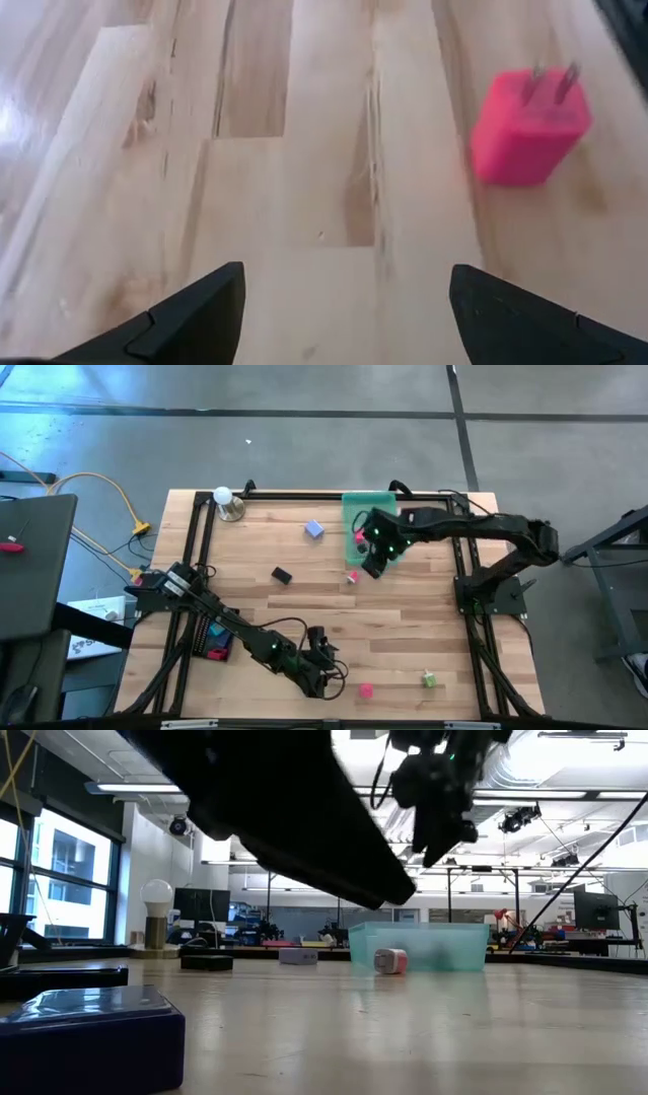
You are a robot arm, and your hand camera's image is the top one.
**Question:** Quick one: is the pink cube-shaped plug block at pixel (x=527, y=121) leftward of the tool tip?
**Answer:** no

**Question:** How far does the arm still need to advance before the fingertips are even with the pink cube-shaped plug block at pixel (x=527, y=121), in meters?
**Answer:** Looks like 0.056 meters.

